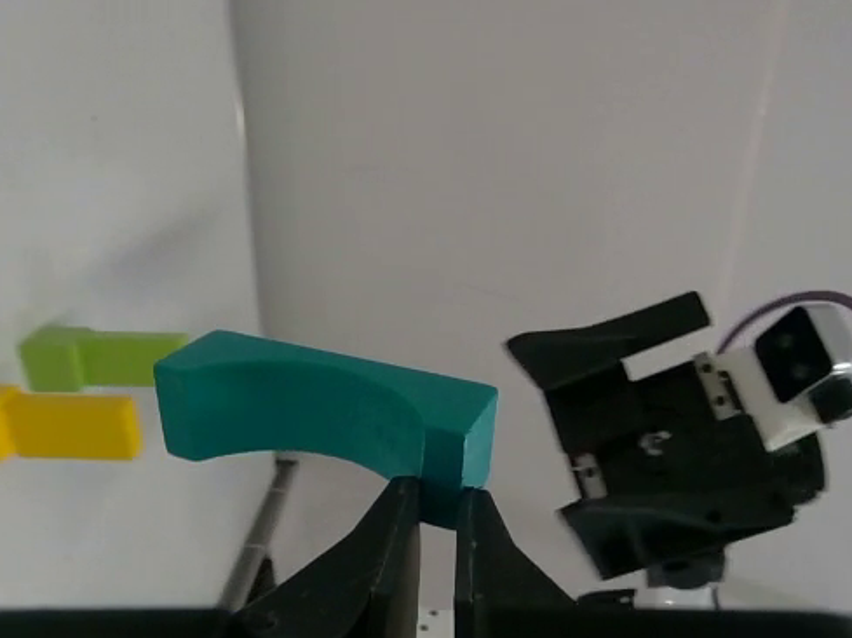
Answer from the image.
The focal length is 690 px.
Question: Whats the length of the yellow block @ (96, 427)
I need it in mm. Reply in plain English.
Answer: Best guess, 50 mm.

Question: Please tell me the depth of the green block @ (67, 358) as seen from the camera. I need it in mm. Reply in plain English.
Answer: Close to 332 mm.

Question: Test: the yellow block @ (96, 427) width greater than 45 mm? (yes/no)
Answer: No.

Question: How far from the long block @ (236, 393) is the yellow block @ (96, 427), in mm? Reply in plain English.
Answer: Estimated: 162 mm.

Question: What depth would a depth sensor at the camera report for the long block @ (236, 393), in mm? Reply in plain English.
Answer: Somewhere near 157 mm.

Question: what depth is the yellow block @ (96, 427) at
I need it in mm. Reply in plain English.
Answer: 283 mm, roughly.

